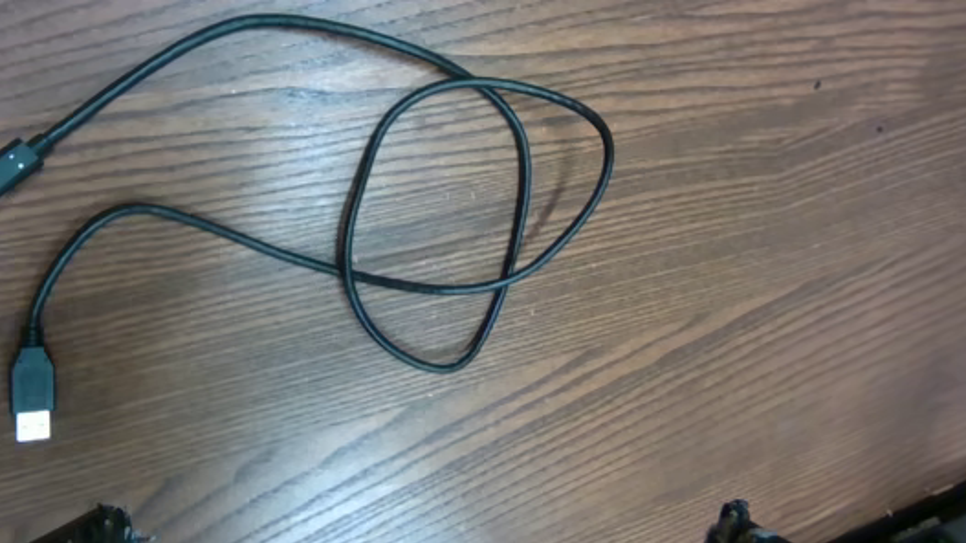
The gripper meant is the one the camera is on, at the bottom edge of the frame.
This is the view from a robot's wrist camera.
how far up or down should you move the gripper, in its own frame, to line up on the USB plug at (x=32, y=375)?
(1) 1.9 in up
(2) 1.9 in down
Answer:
(2) 1.9 in down
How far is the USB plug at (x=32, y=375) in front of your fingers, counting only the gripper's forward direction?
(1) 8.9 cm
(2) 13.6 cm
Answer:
(2) 13.6 cm
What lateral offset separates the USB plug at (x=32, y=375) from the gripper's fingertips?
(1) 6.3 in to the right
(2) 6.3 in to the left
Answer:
(2) 6.3 in to the left
